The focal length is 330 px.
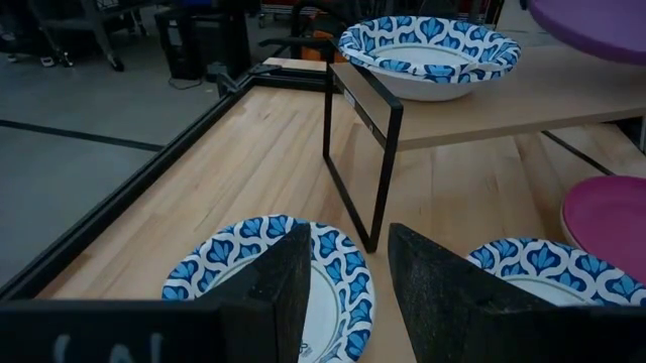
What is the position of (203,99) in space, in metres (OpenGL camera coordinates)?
(-0.983, 0.692, -2.632)

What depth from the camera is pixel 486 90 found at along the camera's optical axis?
1.205 feet

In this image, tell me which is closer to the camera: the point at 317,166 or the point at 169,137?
the point at 317,166

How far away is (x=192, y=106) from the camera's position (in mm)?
2535

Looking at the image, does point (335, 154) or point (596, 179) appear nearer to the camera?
point (596, 179)

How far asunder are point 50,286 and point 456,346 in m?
0.426

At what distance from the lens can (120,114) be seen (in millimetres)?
2433

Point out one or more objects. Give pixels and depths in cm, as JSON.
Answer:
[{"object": "shelf", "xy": [525, 101], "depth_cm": 34.5}]

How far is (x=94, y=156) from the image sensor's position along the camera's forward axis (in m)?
2.011

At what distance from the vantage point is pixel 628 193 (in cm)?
40.1

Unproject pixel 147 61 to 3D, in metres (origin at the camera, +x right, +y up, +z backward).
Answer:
(-1.809, 1.267, -3.308)

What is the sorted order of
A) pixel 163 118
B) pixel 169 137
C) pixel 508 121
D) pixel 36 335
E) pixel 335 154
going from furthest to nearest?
1. pixel 163 118
2. pixel 169 137
3. pixel 335 154
4. pixel 508 121
5. pixel 36 335

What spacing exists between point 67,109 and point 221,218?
9.424ft

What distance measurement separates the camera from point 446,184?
46.9 centimetres

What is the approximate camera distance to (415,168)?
1.630 feet

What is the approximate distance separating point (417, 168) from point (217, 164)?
1.012 ft

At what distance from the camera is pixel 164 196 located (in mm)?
453

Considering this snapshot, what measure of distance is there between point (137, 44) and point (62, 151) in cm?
221.0
